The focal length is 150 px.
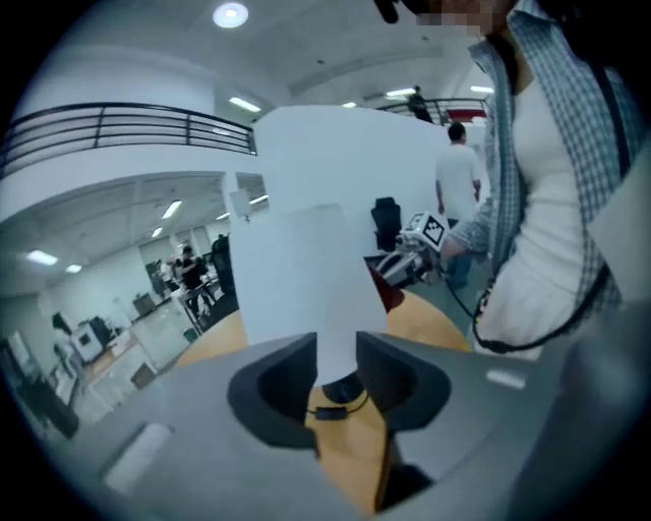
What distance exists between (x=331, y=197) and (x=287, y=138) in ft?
4.65

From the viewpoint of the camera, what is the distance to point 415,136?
172.7cm

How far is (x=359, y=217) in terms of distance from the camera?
2407 mm

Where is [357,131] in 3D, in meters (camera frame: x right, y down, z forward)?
(0.412, -1.979, 1.947)

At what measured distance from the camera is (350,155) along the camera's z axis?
2117mm

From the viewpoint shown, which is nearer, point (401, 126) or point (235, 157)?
point (401, 126)

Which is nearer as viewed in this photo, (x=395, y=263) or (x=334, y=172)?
(x=395, y=263)

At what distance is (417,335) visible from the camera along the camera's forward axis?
1.158 ft

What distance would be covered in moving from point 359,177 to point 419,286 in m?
1.80

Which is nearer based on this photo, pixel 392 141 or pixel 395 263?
pixel 395 263

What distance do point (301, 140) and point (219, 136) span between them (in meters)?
1.66

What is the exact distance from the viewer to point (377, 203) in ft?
7.22

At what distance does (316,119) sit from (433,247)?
2947mm

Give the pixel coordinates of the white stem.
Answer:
(336, 325)

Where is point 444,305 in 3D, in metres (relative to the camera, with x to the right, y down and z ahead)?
(1.096, 0.454, 1.251)

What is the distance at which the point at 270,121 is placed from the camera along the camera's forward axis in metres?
2.27

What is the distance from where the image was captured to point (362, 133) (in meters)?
1.94

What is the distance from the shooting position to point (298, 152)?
2326 mm
